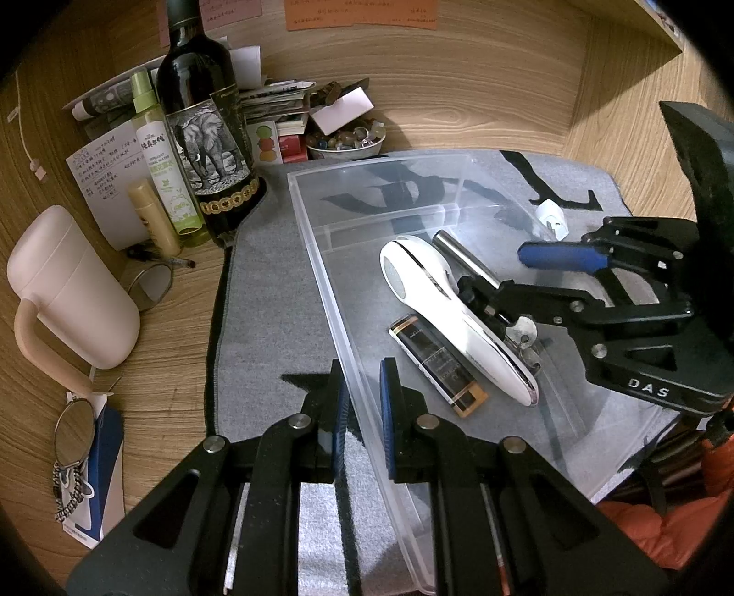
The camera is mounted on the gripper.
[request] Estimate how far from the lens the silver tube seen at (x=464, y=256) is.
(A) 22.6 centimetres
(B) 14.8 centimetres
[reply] A
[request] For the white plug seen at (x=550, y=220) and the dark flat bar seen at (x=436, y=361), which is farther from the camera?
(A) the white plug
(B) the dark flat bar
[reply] A
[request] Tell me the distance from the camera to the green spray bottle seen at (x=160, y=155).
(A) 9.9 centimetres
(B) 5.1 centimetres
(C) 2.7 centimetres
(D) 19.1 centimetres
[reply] D
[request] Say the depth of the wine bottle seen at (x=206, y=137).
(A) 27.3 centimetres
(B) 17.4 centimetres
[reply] B
